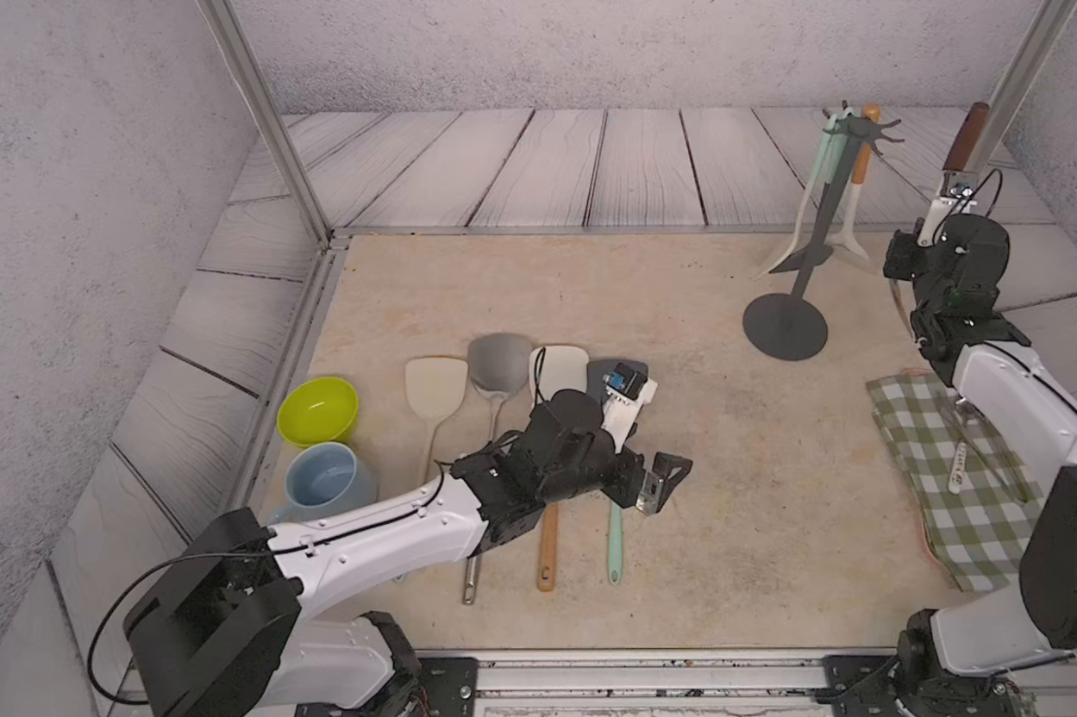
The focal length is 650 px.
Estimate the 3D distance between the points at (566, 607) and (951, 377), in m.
0.527
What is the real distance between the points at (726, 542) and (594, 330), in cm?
38.9
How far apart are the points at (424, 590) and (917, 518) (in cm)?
65.3
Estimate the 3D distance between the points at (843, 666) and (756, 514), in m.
0.196
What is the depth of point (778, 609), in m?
0.810
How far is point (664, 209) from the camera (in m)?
1.250
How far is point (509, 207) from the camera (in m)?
1.236
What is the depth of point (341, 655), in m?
0.566
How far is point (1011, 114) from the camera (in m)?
1.050
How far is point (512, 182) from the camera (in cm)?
119.0
